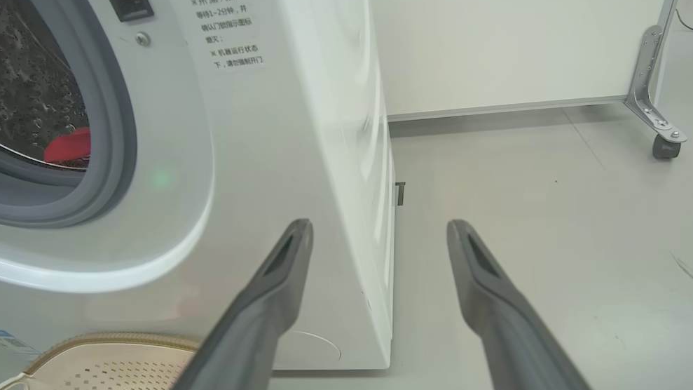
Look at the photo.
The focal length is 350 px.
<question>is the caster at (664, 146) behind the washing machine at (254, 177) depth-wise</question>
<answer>Yes</answer>
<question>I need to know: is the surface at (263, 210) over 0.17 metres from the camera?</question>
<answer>Yes</answer>
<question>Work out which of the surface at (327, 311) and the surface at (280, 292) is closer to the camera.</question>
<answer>The surface at (280, 292)</answer>
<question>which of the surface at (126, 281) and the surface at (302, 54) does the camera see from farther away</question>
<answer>The surface at (126, 281)</answer>
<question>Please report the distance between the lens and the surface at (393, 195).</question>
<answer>0.727 metres</answer>
